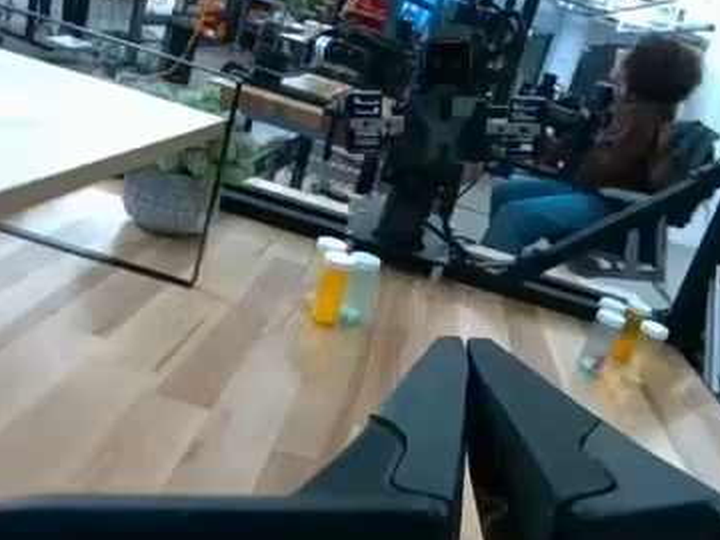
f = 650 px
Q1. From where this photo was taken, how far away is the spot at pixel [379, 387] in centimetres?
A1. 49.6 cm

Q2. Determine whether the spot at pixel [585, 511] or the spot at pixel [453, 277] is closer to the camera.
A2. the spot at pixel [585, 511]

Q3. What's the additional depth of the spot at pixel [669, 367] compared with the spot at pixel [681, 427] in centimetres?
A3. 13.0 cm

Q4. Distance of the spot at pixel [379, 387] relative to the spot at pixel [311, 127] in centimetres?
A4. 135.7 cm

Q5. distance from camera to the spot at pixel [311, 127] in centimetres?
A5. 175.9 cm

Q6. what's the real distance the spot at pixel [669, 367] to the spot at pixel [681, 427]
(in centimetres)
A6. 14.4 cm

Q7. What's the camera depth reading for the spot at pixel [351, 35] in centimetres?
A7. 174.2 cm

Q8. What is the true 3D distance from the spot at pixel [453, 277] to the spot at pixel [351, 35] in centimetres?
A8. 117.9 cm

